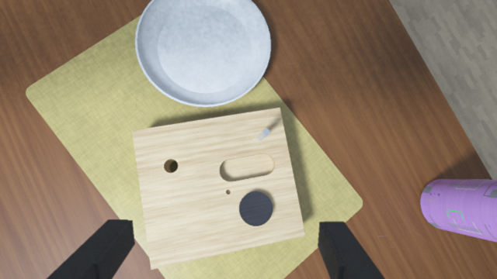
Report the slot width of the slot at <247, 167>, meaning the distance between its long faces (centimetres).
Approximately 2.6 cm
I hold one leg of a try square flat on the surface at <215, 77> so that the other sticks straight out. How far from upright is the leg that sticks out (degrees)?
Approximately 0°
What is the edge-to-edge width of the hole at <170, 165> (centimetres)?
Approximately 1.6 cm
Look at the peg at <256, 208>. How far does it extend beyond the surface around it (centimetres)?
Approximately 0.6 cm
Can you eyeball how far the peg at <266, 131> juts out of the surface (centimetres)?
Approximately 4.2 cm
